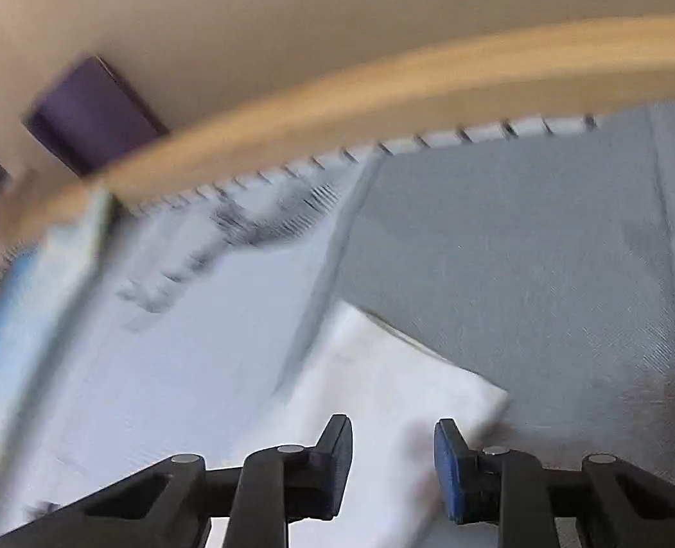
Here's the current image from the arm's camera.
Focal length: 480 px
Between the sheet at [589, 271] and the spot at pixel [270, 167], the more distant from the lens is the spot at pixel [270, 167].
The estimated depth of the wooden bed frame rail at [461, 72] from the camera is 27.5 centimeters.
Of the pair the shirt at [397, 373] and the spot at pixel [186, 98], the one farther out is the spot at pixel [186, 98].
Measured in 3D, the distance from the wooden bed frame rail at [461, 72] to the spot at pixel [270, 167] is 20.3 centimeters.
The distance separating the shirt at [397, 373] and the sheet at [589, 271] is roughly 10.0 centimeters.
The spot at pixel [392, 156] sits 33.4 centimeters from the camera.
